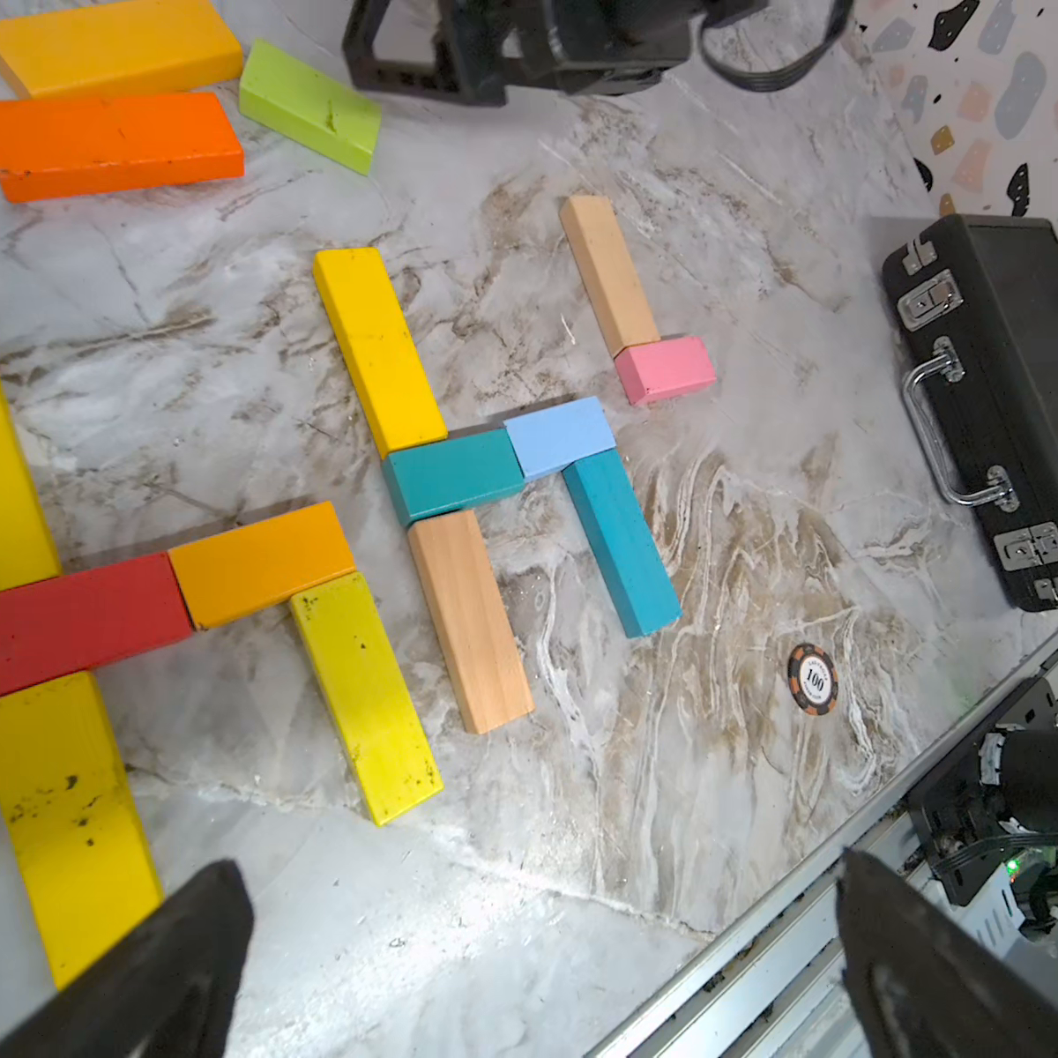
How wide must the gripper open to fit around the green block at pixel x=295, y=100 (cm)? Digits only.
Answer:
3.4
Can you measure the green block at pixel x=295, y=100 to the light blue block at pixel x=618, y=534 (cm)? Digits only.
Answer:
24.5
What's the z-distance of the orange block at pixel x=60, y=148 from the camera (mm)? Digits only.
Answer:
228
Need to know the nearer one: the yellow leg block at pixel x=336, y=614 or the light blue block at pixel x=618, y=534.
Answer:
yellow leg block
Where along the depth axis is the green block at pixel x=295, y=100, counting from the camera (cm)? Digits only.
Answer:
27.7
